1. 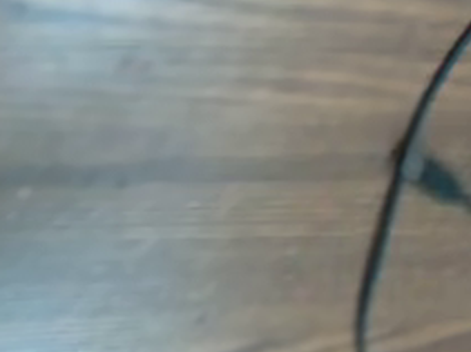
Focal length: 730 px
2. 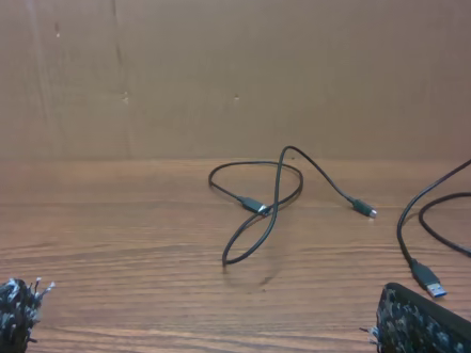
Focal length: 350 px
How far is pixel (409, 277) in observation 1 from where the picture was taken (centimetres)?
Approximately 37.5 cm

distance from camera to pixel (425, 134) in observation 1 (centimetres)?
Approximately 35.8 cm

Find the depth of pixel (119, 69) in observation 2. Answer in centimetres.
Approximately 56.7 cm

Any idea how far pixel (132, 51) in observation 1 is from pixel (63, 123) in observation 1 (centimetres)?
Approximately 4.0 cm

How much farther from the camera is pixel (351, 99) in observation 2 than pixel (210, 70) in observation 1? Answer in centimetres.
28.4 cm

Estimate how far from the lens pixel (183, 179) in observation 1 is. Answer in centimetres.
Approximately 32.1 cm

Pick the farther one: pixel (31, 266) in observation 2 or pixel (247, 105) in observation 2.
Pixel (247, 105) in observation 2

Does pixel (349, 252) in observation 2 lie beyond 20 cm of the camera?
Yes

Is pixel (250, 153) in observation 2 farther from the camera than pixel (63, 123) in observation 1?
Yes

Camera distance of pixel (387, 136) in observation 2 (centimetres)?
Approximately 62.8 cm

